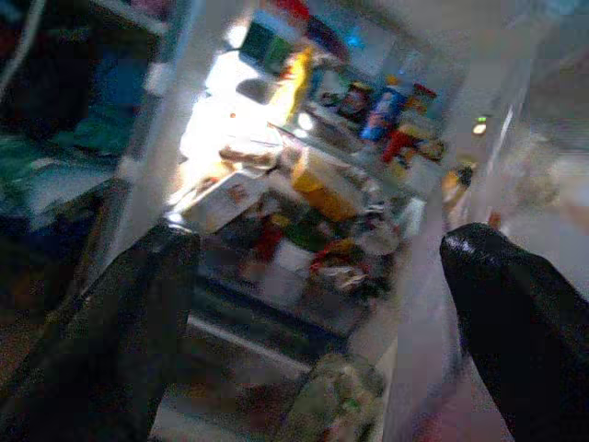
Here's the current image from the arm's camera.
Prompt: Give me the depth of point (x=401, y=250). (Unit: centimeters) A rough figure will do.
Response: Approximately 76 cm.

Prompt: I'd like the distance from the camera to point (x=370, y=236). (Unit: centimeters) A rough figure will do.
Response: Close to 75 cm.

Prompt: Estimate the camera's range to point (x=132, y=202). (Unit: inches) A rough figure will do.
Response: 23 in.

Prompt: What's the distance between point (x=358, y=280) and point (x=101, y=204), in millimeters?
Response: Roughly 562 mm.

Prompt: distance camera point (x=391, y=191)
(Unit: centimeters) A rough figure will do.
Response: Close to 81 cm.

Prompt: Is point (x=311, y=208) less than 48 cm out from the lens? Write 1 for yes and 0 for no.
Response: 0

